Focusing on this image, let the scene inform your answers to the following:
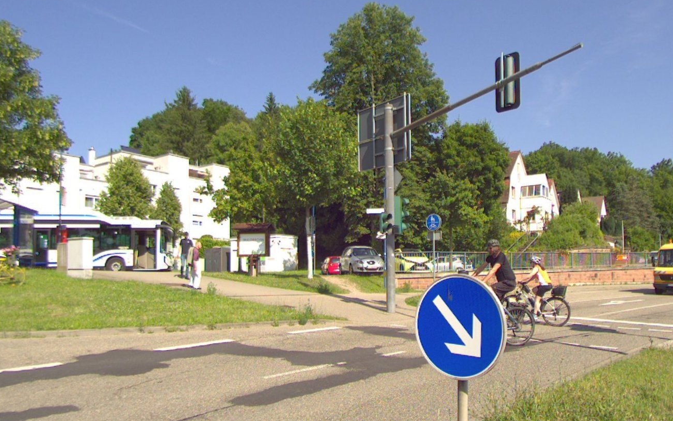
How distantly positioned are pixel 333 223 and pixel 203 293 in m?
37.4

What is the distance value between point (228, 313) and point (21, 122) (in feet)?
38.0

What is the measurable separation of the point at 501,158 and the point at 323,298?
1303 inches

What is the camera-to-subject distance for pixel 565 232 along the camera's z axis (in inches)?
1720

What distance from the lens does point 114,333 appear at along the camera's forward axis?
34.5 ft

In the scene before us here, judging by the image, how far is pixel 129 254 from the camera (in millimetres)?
26140

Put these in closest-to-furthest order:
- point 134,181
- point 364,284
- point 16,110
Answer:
point 16,110 → point 364,284 → point 134,181

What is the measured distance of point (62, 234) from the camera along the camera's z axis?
2186 centimetres

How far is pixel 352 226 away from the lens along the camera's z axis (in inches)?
1743

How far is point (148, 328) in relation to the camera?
10.9m

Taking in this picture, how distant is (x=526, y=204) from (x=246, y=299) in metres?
46.6

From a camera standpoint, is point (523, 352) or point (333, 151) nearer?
point (523, 352)

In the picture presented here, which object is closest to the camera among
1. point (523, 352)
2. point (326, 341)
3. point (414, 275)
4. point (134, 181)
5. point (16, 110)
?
point (523, 352)

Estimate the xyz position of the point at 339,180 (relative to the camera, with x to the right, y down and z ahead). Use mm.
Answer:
(125, -1163, 21101)

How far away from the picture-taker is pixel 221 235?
215 feet

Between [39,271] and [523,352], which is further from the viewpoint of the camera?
[39,271]

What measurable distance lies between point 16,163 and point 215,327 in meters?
11.9

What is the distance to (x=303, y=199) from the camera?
21.8m

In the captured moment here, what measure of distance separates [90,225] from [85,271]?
810 centimetres

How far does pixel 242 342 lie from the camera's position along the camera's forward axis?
9.27 metres

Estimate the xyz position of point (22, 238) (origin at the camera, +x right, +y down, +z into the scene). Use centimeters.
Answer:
(-1266, 113, 2101)

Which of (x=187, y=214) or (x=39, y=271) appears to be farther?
(x=187, y=214)

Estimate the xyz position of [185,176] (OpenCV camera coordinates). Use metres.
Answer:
(-18.06, -3.84, 62.20)
